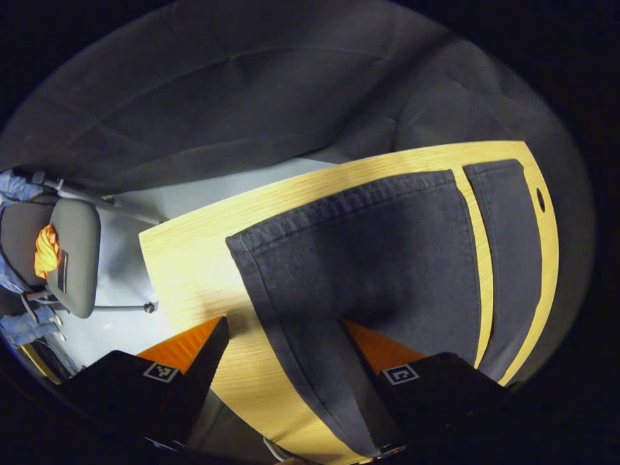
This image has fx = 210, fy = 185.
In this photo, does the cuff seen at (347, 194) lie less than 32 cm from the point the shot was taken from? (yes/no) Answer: Yes
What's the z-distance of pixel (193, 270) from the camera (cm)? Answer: 14.0
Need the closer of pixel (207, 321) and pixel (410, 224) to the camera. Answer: pixel (207, 321)
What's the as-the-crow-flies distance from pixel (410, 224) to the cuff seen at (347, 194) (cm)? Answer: 6.0
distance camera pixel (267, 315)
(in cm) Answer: 14.1
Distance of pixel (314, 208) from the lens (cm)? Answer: 14.7
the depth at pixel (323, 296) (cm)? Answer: 14.5
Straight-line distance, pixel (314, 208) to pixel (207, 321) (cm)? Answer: 12.2
